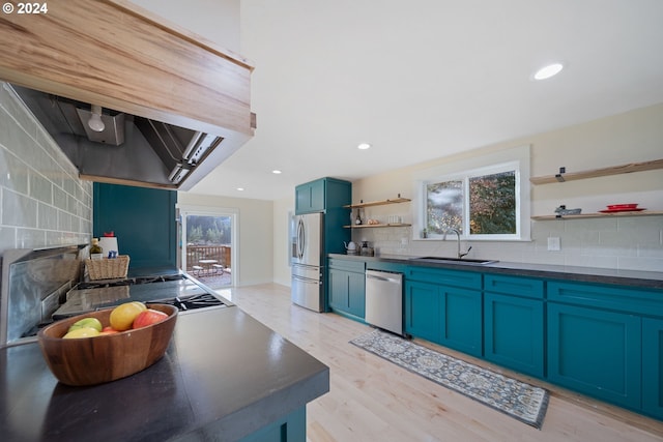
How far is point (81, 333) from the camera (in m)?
0.546
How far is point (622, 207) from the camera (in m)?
1.960
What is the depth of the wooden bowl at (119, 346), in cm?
50.1
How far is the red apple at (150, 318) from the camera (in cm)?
62.2
